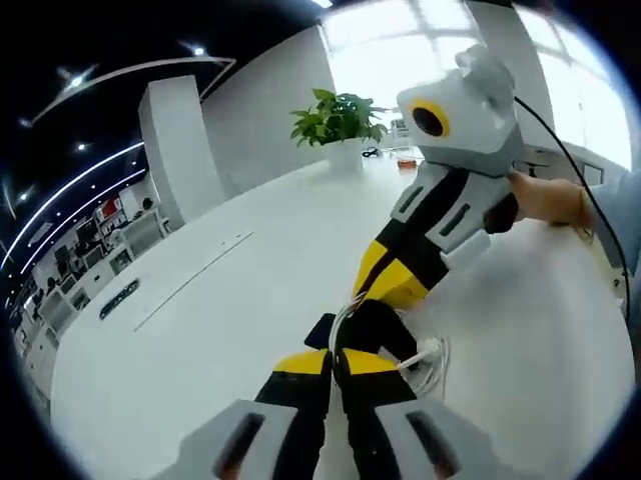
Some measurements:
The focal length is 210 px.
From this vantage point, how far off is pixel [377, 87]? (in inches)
65.4 inches.
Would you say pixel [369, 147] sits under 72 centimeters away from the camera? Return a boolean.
False
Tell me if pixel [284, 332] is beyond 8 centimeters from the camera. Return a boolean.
True
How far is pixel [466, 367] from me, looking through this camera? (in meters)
0.103 meters.
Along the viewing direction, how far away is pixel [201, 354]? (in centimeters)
15.6 centimeters.
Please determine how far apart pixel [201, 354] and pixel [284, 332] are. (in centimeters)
8.9 centimeters.
